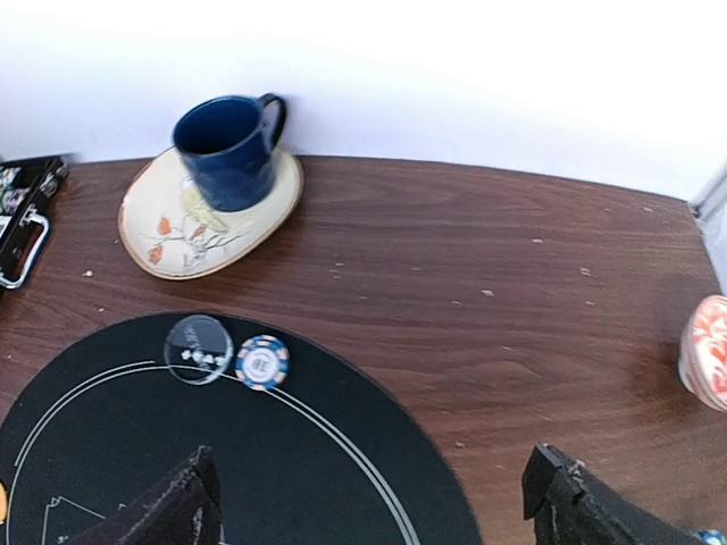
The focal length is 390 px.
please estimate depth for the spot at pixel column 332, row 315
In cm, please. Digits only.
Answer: 32.5
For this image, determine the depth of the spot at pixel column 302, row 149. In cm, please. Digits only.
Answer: 42.3
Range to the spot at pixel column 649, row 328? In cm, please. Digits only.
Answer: 31.4
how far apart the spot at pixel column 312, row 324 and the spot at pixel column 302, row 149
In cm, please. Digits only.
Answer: 21.2
